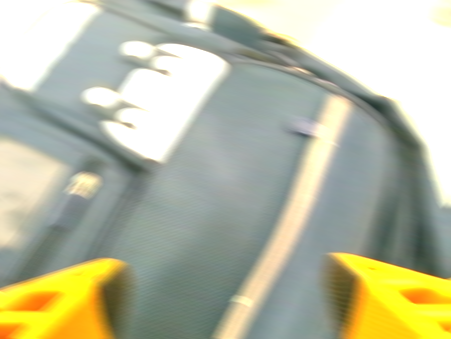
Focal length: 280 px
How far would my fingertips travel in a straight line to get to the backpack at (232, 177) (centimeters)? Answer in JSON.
{"value_cm": 11.7}

